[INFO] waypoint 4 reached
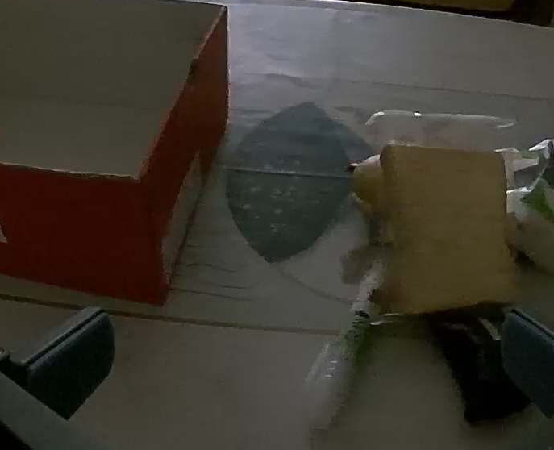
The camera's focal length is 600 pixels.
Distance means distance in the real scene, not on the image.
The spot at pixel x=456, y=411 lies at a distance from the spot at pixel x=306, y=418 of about 3 inches.
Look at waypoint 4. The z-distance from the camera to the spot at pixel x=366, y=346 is 15 inches.
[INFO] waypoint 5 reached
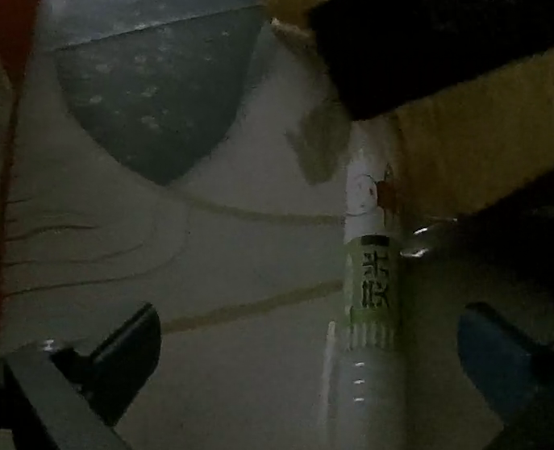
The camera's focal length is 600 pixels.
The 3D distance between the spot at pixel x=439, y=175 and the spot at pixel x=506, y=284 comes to 2 inches.
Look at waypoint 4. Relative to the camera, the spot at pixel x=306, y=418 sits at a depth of 13 inches.
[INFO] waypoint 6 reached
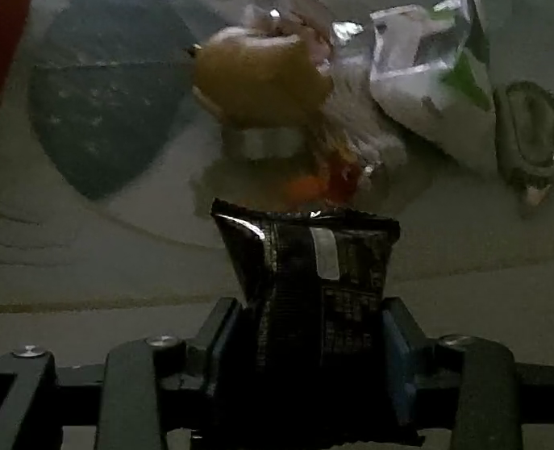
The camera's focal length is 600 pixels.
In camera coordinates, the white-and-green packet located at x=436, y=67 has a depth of 11 inches.
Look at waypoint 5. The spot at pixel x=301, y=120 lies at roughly 9 inches from the camera.
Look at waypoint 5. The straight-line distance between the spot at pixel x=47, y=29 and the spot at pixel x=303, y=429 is 9 inches.
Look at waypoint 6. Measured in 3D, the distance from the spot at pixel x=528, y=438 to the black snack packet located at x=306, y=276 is 6 inches.
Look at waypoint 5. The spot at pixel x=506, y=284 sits 8 inches from the camera.
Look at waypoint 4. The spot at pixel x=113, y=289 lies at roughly 15 inches from the camera.
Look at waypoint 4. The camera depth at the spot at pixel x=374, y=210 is 16 inches.
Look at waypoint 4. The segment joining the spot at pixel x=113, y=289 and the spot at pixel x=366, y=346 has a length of 6 inches.
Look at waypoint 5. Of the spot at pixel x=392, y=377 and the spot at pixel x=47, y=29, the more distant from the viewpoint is the spot at pixel x=47, y=29.
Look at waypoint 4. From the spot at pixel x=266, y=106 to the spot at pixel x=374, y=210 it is 7 inches.
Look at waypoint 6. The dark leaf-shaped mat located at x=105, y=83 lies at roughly 13 inches from the camera.
